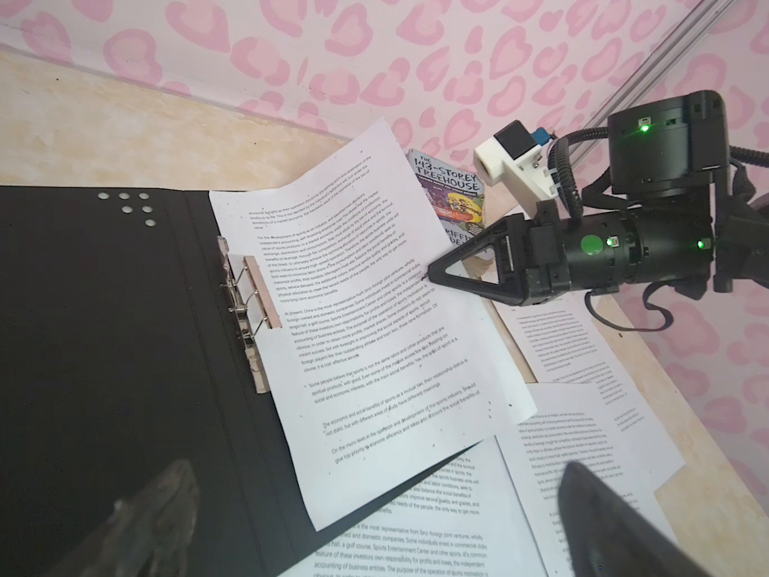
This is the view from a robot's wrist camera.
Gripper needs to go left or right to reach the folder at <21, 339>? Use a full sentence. The folder at <21, 339> lies to the gripper's left.
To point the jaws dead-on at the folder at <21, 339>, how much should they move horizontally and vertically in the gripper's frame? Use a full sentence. To line the gripper up with the folder at <21, 339> in its own frame, it should move 21.6 cm left and 5.6 cm down.
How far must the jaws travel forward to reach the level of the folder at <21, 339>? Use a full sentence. The forward offset of the folder at <21, 339> from the gripper's fingertips along the gripper's pointing direction is 13.4 cm.
